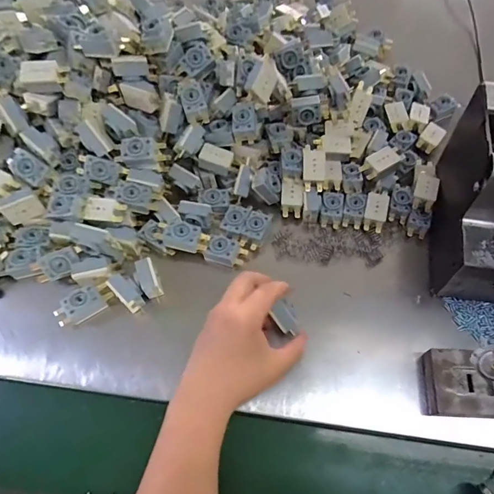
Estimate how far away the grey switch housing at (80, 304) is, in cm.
39.8
